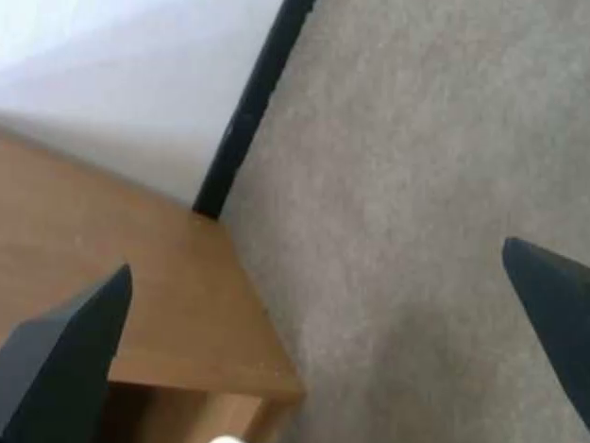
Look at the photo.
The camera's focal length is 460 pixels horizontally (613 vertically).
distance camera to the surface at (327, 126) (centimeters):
71.4
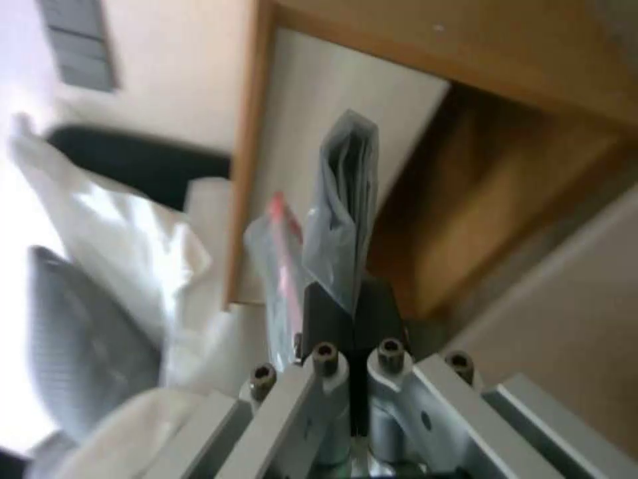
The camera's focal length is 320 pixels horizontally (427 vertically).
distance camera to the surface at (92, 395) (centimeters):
54.3
